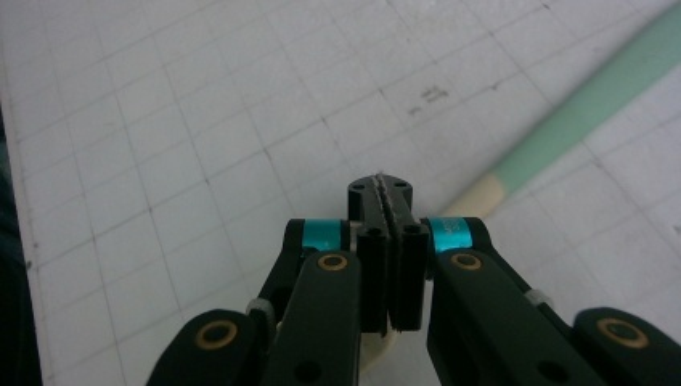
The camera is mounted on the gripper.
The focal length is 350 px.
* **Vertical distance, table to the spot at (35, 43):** 0.0 cm
